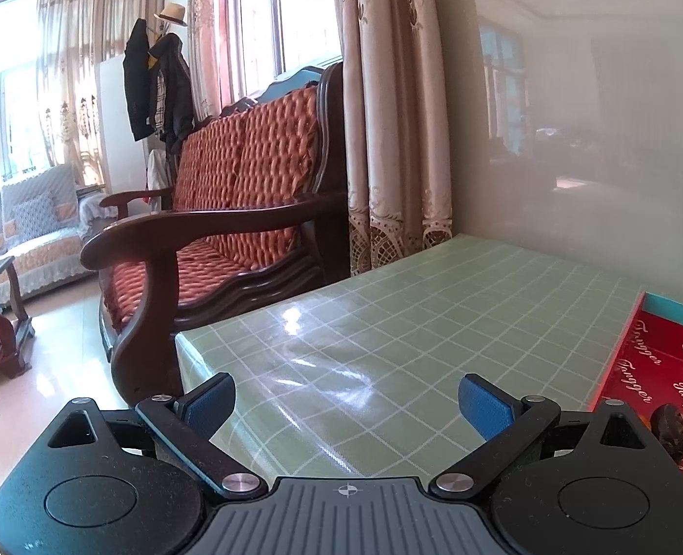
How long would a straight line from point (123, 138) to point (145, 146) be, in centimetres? 28.5
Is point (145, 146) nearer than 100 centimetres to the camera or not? No.
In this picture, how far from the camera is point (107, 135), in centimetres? 234.6
